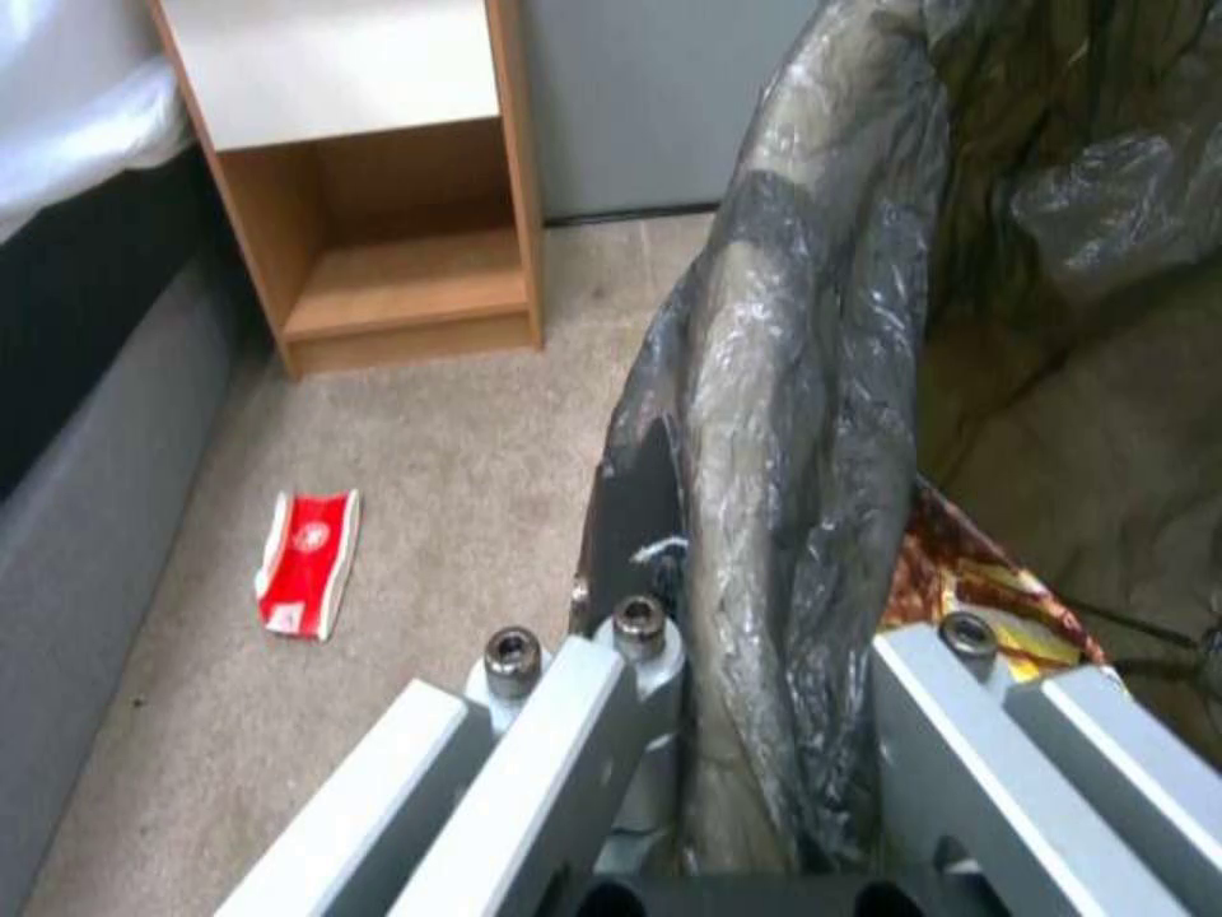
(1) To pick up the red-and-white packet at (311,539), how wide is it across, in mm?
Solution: 105 millimeters
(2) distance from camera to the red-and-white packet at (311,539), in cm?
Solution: 74.1 centimeters
